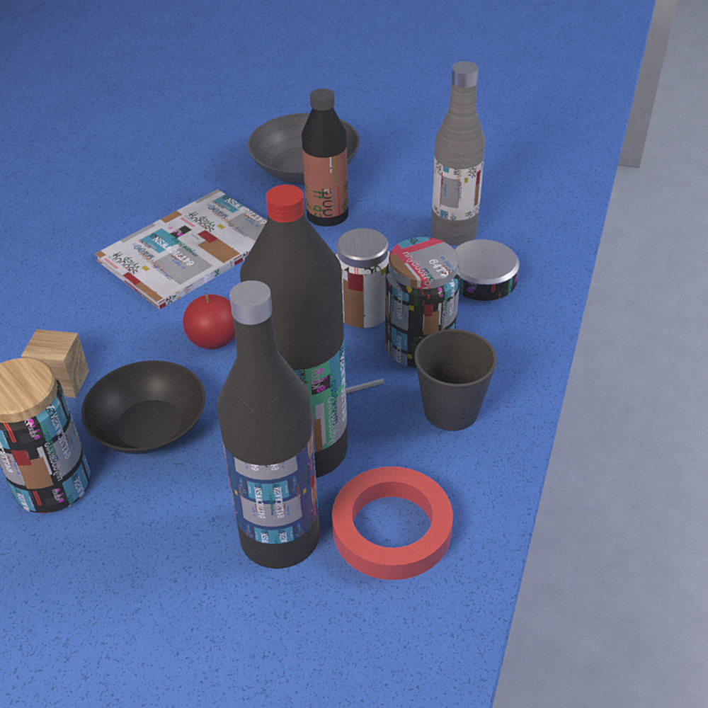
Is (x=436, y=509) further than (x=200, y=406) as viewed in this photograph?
No

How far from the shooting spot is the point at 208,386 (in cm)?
104.7

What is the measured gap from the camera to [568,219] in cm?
125.5

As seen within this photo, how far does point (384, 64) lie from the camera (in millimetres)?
1572

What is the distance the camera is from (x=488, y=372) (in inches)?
38.32

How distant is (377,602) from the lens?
33.45 inches

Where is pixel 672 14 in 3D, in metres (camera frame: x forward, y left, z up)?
(2.250, -0.756, 0.804)

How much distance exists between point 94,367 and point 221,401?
363mm

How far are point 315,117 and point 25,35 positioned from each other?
788 mm

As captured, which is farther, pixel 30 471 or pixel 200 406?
pixel 200 406

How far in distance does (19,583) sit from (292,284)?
38.0cm

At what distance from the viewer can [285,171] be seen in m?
1.269

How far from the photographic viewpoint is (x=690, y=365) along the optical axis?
201.2cm

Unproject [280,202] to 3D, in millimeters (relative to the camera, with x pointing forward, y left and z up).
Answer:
(760, 59, 121)

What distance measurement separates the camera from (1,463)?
88.0 centimetres

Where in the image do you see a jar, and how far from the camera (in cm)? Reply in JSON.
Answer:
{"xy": [39, 439], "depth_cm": 85.3}

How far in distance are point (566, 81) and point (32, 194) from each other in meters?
0.839

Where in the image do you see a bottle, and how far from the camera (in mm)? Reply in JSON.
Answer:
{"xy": [306, 315], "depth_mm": 801}

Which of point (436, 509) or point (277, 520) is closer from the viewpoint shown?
point (277, 520)
